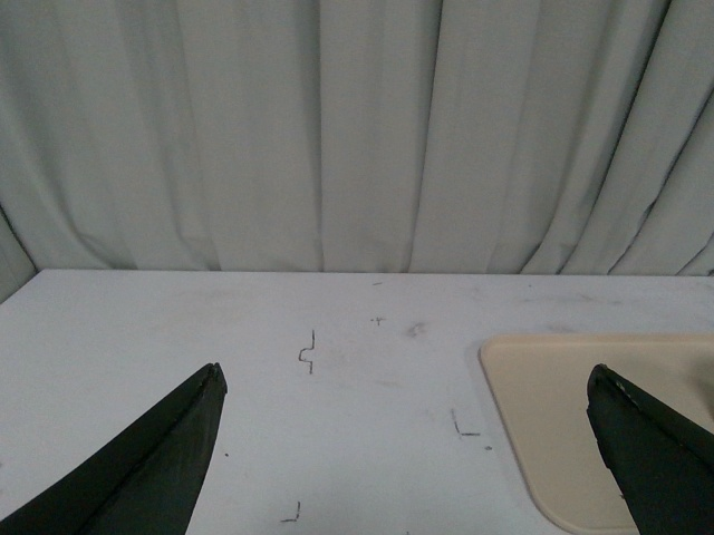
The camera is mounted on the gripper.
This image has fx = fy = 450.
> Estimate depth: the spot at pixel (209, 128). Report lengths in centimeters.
approximately 48.8 cm
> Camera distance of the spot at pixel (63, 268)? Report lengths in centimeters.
approximately 62.5 cm
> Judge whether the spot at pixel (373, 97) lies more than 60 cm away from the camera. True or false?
false
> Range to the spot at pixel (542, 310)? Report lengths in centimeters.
approximately 55.9 cm
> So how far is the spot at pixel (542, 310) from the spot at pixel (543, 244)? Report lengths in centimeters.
approximately 9.3 cm
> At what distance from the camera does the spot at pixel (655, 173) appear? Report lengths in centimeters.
approximately 52.0 cm
